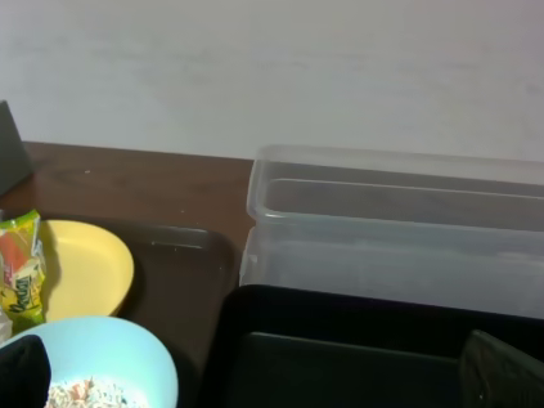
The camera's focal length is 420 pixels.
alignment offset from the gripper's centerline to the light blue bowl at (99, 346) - 10 cm left / 12 cm down
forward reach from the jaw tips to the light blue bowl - 14 cm
